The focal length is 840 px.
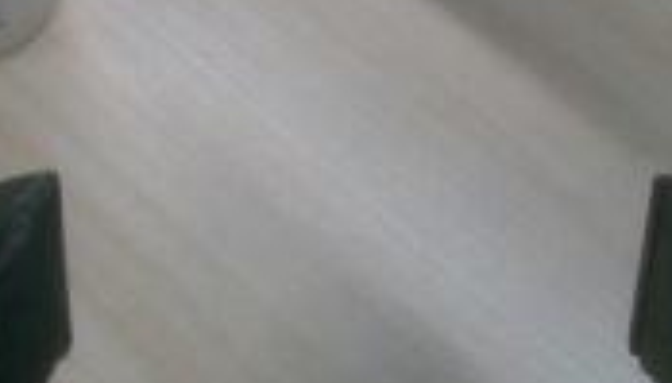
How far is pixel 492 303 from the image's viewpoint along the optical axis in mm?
148

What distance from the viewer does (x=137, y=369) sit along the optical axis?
14.0 centimetres

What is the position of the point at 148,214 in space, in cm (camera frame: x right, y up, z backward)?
(-3.3, -0.4, -14.7)

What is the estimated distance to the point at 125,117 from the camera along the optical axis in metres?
0.152

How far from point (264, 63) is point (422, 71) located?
30 mm

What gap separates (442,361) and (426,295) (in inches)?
0.44

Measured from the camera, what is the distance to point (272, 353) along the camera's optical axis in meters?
0.142

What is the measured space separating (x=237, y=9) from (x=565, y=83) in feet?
0.210

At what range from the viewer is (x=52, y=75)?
15.4 cm

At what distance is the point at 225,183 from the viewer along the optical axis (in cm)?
15.0

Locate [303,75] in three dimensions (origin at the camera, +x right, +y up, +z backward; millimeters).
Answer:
(-6, 22, -158)

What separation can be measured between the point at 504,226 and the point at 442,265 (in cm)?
1.3

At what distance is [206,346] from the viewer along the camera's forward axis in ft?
0.465

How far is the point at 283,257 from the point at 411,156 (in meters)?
0.030

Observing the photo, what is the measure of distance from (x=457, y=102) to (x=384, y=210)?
1.01 inches

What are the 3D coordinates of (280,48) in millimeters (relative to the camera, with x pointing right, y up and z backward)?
(-11, 27, -159)

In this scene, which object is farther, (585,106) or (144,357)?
(585,106)

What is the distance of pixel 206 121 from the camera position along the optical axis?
6.04 inches

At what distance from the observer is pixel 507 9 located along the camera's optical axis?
0.165 metres
